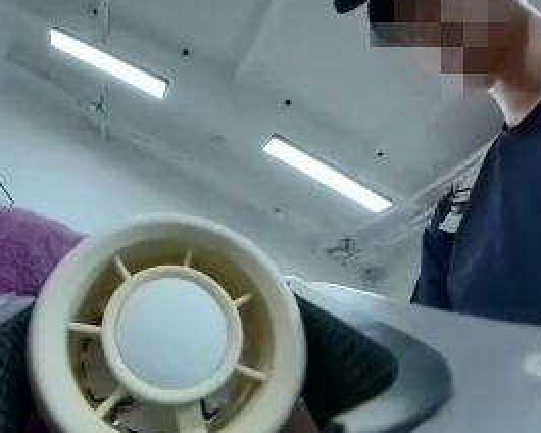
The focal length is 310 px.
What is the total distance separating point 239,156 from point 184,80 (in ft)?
3.55

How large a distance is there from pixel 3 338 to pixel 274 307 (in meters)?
0.08

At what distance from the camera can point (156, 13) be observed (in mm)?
2243

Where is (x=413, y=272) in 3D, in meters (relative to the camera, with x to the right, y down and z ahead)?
(1.689, 0.686, 3.841)

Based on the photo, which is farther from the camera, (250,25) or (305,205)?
(305,205)

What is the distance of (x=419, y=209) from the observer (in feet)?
11.21

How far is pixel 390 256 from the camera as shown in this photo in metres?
4.09

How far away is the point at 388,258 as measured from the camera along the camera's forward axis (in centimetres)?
414.1

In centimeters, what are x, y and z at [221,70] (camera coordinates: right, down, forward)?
(-40.5, -137.7, 270.6)

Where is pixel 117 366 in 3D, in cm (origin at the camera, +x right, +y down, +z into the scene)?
(-3.8, 4.3, 7.6)

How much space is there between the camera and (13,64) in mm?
2492

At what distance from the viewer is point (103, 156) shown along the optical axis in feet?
10.27

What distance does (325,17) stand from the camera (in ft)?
7.14

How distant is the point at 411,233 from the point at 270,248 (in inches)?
61.98

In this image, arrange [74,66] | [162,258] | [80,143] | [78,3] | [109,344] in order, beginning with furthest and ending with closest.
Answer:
1. [80,143]
2. [74,66]
3. [78,3]
4. [162,258]
5. [109,344]

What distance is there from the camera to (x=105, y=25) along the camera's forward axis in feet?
7.16

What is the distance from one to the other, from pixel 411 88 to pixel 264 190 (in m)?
1.84

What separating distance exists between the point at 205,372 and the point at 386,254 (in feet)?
14.03

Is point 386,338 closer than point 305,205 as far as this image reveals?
Yes

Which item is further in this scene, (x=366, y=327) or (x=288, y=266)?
(x=288, y=266)

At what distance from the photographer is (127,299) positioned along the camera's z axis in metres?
0.09

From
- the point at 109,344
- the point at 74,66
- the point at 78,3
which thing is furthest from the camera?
the point at 74,66

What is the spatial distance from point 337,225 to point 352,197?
3.673ft
